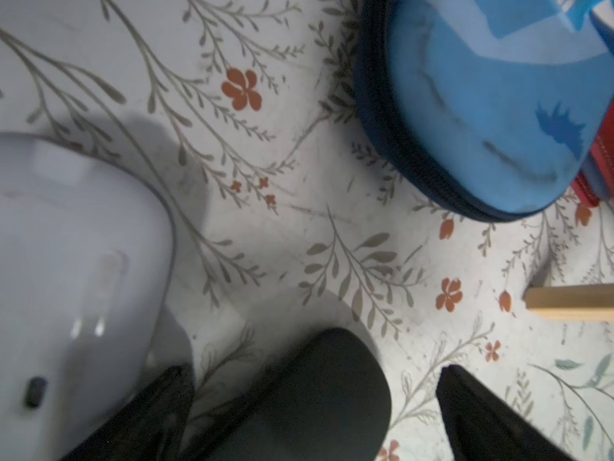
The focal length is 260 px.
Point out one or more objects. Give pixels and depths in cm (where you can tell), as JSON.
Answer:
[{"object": "blue case", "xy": [505, 98], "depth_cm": 8.7}, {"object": "black mouse", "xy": [302, 401], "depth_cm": 9.0}, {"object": "upturned mouse", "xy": [39, 280]}]

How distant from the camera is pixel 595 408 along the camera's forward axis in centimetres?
17.2

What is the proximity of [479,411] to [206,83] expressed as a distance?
128 millimetres

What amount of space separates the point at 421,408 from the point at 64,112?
18.4cm

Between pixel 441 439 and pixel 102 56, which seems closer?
pixel 102 56

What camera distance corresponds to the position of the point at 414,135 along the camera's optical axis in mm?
88

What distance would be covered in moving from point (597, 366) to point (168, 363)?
25.4cm

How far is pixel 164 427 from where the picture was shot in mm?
81

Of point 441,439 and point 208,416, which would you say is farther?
point 441,439

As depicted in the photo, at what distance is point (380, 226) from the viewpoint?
0.382ft

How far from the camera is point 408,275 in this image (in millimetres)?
122

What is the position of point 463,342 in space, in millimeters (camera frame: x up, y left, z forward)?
(-55, -81, 135)

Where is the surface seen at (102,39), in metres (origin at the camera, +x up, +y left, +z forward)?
(0.056, 0.064, 0.084)

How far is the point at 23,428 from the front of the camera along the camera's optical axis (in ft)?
0.211

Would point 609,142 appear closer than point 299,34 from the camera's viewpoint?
No

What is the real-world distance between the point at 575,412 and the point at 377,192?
197mm

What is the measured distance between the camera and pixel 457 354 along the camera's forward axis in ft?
0.441

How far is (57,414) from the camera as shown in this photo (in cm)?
6.7
